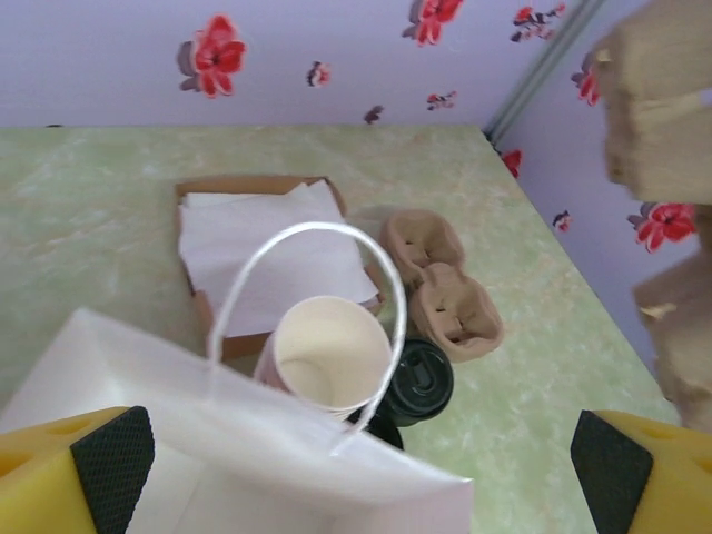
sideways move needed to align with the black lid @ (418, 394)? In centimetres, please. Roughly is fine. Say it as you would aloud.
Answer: right six centimetres
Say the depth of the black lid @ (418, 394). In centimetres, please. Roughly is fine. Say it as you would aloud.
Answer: forty-six centimetres
